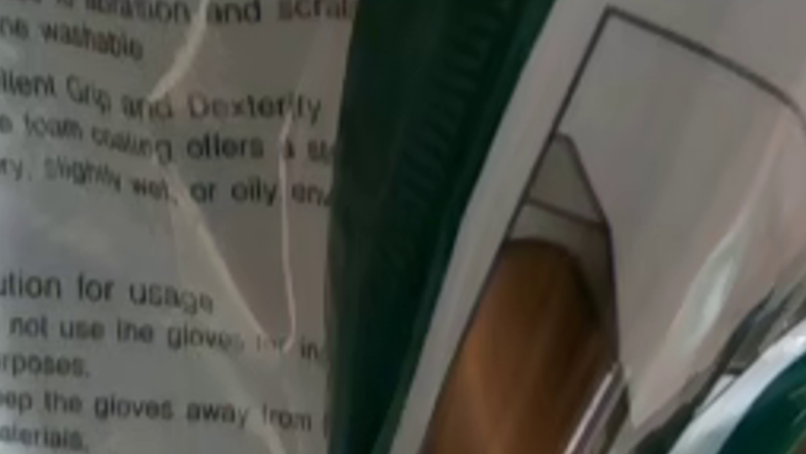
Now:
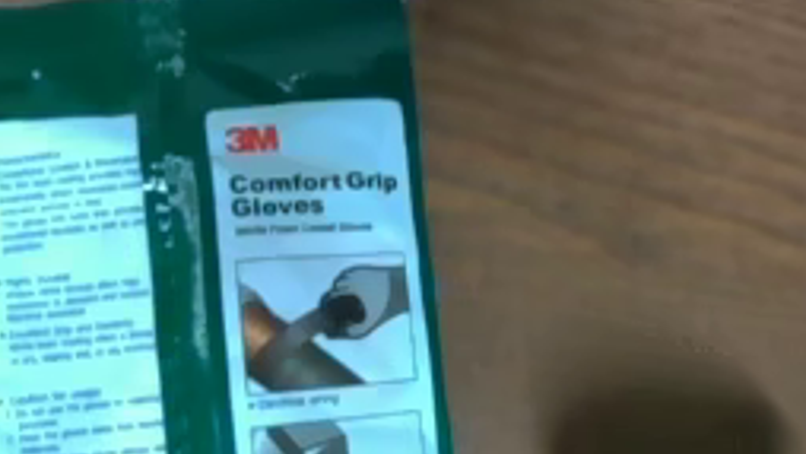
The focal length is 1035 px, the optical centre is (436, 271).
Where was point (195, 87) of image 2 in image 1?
out of view
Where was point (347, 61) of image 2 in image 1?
out of view
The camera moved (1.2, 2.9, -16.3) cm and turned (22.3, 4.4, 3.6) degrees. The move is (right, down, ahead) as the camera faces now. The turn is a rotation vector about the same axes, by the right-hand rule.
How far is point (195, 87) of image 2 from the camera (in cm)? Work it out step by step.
Same point in image 1: out of view, so can't triangulate
Estimated depth ≈ 30.9 cm
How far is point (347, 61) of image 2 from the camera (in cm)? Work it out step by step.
Same point in image 1: out of view, so can't triangulate
Estimated depth ≈ 32.3 cm
